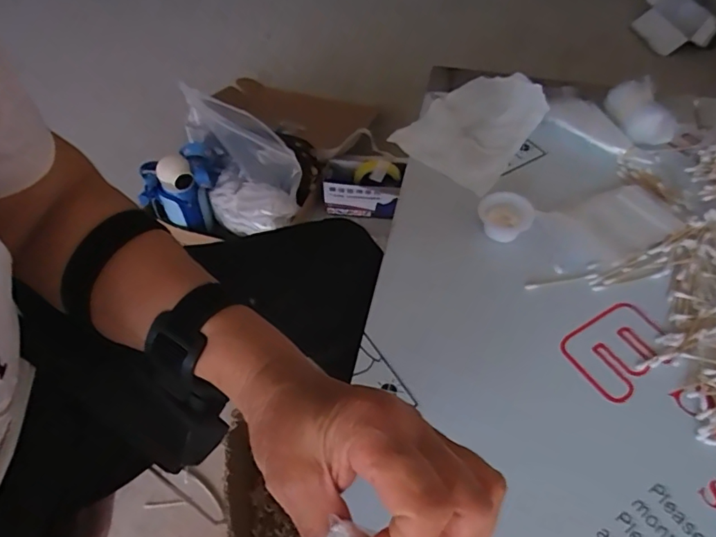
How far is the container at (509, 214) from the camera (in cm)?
53.6
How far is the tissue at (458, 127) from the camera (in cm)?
62.9
